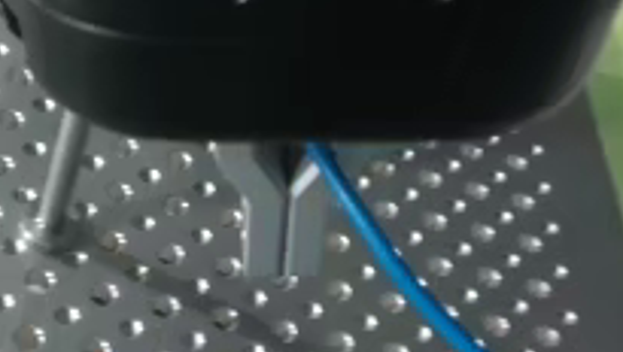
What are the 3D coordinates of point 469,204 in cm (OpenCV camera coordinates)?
(6.0, 1.1, 36.4)

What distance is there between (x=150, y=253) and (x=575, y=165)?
195 mm

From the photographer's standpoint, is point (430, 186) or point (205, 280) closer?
point (205, 280)

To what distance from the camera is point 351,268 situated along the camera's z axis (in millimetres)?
324

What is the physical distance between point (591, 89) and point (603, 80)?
0.011m

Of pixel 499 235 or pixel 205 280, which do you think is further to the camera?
pixel 499 235

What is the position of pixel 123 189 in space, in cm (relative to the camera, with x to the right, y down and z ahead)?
(-6.4, 0.5, 31.0)

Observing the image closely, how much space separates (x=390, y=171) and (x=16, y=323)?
15.7 cm

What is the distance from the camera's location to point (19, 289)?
272mm

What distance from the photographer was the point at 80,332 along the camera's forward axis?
272 millimetres

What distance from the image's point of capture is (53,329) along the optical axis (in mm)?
269

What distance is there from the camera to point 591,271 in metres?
0.368

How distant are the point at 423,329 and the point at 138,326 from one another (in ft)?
0.329

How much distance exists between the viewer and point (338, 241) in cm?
33.2

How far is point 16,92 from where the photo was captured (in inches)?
12.38

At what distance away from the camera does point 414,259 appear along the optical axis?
0.337 meters

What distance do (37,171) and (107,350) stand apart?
0.067m

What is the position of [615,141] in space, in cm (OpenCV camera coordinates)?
(13.1, -1.5, 42.0)

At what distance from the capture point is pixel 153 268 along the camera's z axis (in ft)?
0.965

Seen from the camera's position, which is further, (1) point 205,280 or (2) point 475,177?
(2) point 475,177

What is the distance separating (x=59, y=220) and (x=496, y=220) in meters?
0.171
